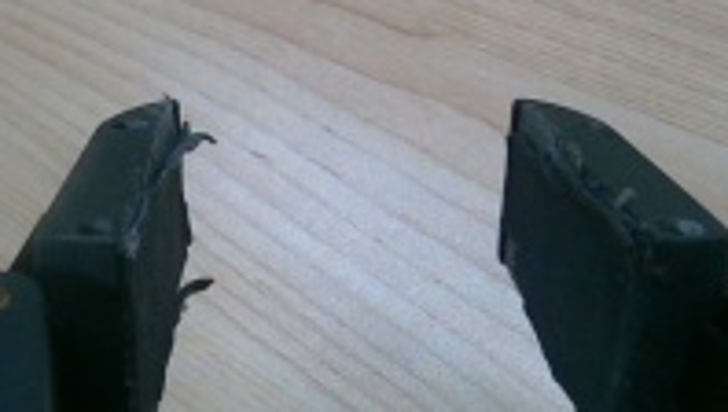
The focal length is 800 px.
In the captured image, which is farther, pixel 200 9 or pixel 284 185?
pixel 200 9

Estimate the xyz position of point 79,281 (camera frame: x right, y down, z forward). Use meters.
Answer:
(-0.025, 0.007, 0.070)

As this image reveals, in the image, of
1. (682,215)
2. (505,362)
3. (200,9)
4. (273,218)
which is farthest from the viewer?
(200,9)

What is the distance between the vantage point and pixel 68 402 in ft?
0.242

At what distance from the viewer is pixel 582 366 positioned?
0.086 m

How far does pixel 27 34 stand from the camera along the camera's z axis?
8.78 inches

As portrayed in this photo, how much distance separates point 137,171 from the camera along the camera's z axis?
0.081m

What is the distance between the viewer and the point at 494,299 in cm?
16.3

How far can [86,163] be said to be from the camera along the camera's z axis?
0.083 m

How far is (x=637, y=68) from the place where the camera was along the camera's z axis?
181 mm

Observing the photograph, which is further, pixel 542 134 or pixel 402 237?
pixel 402 237

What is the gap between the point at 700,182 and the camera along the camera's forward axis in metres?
0.166

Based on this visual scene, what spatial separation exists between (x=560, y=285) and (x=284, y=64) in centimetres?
12.6

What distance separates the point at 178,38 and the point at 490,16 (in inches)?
3.26

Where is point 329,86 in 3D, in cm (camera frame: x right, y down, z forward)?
(-0.9, -3.0, 19.4)

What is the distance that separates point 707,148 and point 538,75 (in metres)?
0.038

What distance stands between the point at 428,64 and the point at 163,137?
0.111 meters

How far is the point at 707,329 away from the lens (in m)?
0.077

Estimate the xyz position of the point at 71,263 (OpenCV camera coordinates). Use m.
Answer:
(-0.026, 0.005, 0.069)

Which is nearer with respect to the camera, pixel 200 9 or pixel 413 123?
pixel 413 123

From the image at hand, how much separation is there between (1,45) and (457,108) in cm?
13.6

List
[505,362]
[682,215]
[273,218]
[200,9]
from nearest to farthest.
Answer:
[682,215], [505,362], [273,218], [200,9]

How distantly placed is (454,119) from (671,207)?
10.8cm
